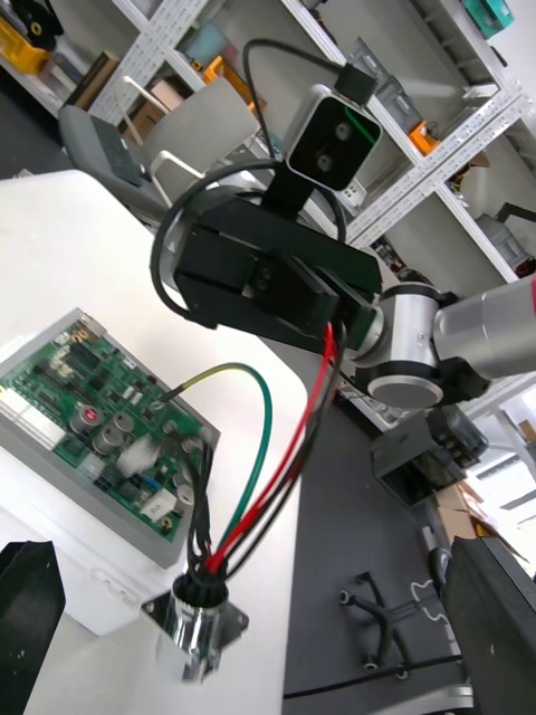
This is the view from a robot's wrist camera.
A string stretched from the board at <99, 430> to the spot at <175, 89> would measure 2.44 metres.
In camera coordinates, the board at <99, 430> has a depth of 0.34 metres.
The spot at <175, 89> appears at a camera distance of 2.27 metres.
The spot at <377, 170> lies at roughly 2.60 metres from the camera.
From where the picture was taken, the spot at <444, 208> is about 2.82 metres away.
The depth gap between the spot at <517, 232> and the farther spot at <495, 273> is 0.48 metres.
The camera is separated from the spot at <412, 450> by 2.82 metres.
